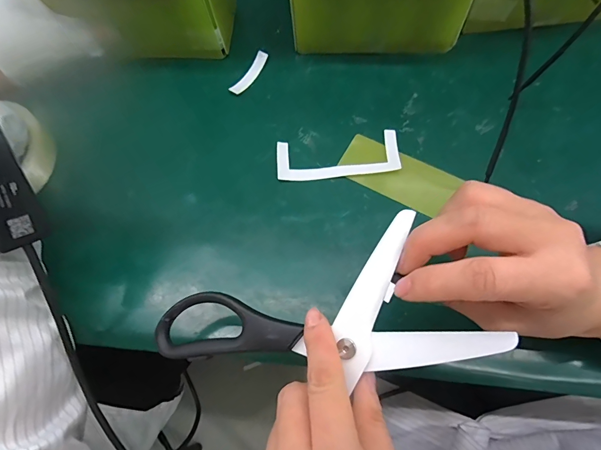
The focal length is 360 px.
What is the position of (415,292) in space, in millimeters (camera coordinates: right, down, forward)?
(51, 30, 160)

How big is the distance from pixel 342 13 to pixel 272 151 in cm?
12.0

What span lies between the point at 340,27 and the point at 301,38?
3.5cm

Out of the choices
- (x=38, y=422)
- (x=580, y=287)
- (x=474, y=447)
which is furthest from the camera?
(x=474, y=447)

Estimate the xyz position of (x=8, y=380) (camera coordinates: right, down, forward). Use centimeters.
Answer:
(-17.6, 9.4, 21.8)

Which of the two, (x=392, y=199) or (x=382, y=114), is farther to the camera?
(x=382, y=114)

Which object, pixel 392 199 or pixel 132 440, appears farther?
pixel 132 440

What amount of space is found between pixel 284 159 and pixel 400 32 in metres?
0.142

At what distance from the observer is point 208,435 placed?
0.884 meters

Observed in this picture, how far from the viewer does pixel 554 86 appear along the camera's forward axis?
0.993 ft

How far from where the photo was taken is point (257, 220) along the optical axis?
0.284 meters

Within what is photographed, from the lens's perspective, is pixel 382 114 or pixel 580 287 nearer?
pixel 580 287

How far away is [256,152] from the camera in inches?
11.82

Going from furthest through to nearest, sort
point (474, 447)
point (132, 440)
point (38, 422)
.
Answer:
point (132, 440) → point (474, 447) → point (38, 422)

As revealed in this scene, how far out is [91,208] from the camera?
29.3cm

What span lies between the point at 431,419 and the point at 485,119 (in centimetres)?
28.5

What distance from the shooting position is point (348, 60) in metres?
0.327

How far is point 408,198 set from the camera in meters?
0.280

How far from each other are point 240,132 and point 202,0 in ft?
0.334

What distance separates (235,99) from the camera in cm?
32.3

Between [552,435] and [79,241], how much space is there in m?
0.416

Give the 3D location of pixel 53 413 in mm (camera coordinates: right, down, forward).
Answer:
(-167, 127, 244)

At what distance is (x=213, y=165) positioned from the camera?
299 mm
